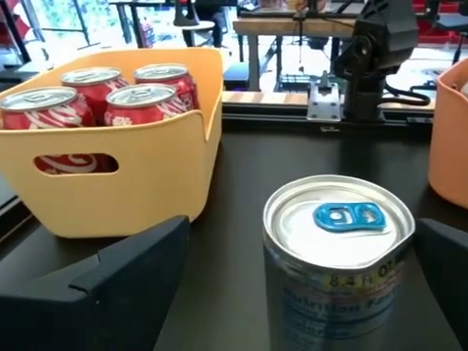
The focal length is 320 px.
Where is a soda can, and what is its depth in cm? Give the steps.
Pixel: (167, 73)
Edges: (145, 66), (197, 93)
Apparent size = √((197 - 145)² + (93 - 66)²) = 59 px
Physical size ≈ 6.4 cm
Distance = focal length × physical size / apparent size = 320 × 6.4 / 59 = 34.7 cm
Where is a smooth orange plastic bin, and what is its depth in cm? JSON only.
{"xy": [95, 205], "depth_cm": 26.0}
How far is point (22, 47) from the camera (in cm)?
338.8
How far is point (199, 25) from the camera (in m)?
2.675
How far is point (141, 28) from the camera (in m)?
3.448
